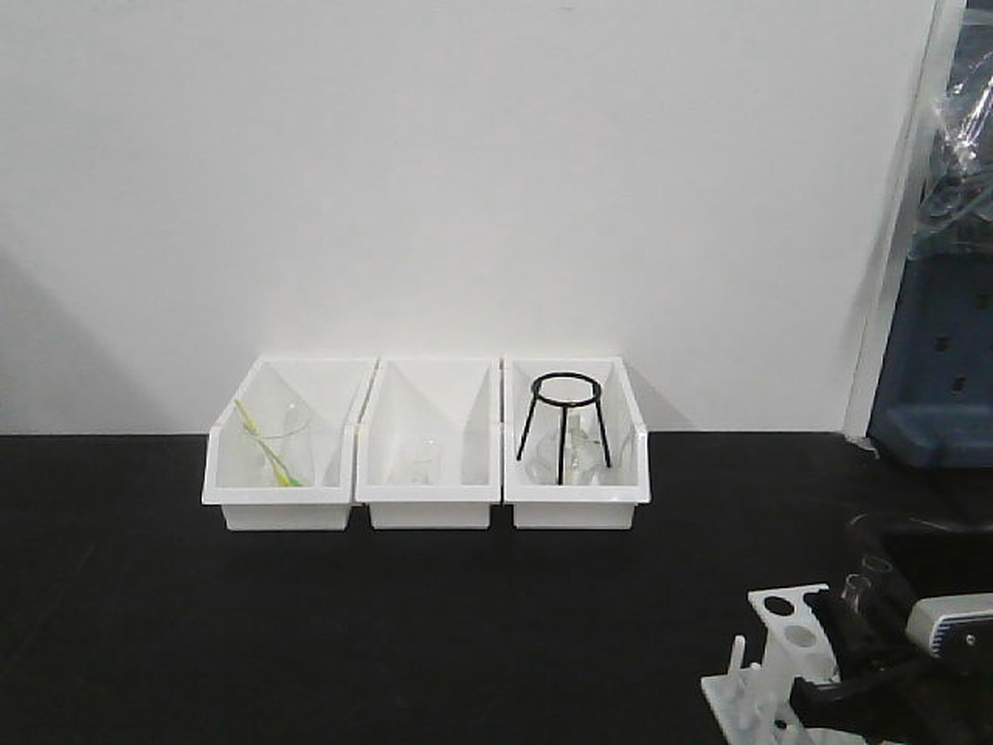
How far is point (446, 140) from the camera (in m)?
0.879
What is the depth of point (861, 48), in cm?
84.2
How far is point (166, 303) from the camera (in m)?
0.968
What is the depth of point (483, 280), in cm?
94.8
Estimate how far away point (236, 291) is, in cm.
95.1
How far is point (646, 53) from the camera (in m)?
0.845
